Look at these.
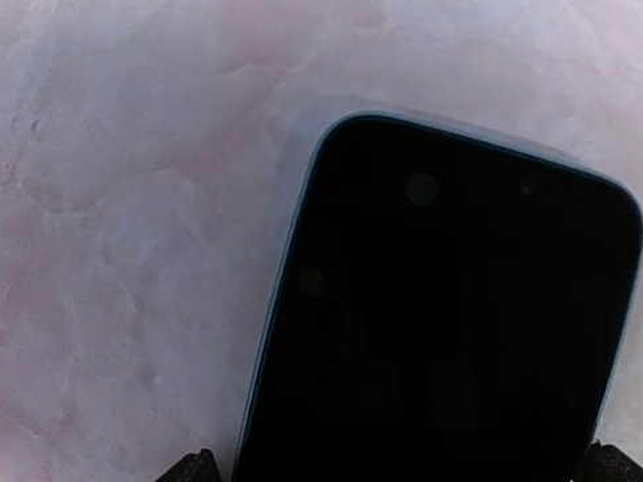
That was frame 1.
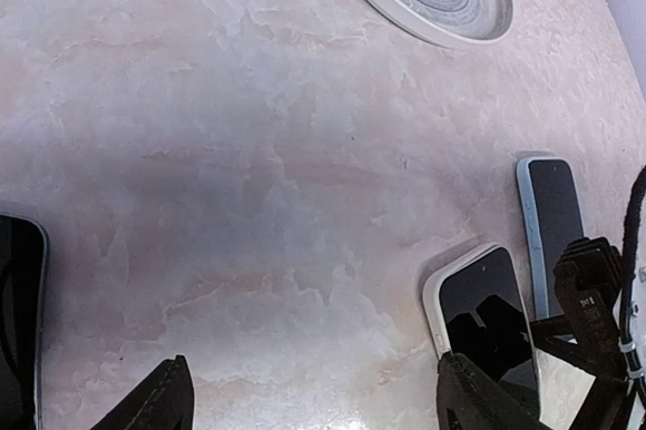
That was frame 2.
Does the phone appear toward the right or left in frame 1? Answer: right
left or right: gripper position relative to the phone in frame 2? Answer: left
